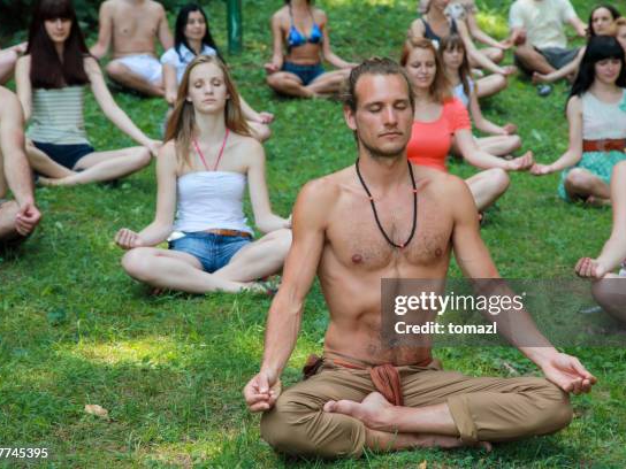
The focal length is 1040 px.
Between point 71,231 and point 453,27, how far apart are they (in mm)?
5875

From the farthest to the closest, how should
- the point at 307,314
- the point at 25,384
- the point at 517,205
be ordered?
1. the point at 517,205
2. the point at 307,314
3. the point at 25,384

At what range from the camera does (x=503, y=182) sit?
791cm

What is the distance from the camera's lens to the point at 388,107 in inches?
172

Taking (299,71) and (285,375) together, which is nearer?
(285,375)

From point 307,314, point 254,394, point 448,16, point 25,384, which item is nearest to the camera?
point 254,394

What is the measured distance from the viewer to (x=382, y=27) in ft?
47.1

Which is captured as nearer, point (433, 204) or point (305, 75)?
point (433, 204)

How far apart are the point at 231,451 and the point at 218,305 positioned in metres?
2.01

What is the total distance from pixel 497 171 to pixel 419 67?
3.26 ft

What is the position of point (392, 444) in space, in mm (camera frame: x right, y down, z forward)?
(328, 862, 4264)

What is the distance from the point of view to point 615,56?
8.54 metres

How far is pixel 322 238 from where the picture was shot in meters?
4.40

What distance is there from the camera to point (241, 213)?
688 centimetres

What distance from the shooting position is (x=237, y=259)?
6545 millimetres

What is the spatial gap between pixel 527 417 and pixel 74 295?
10.9 ft

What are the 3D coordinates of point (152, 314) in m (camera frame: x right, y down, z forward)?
(-0.96, 0.48, 6.25)

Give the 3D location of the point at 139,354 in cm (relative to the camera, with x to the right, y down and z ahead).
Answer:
(-93, 64, 556)

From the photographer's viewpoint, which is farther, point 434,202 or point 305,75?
point 305,75

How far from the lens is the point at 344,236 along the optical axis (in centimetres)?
439

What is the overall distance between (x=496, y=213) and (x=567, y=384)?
183 inches

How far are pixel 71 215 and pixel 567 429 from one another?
466 centimetres

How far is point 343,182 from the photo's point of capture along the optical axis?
4.49m
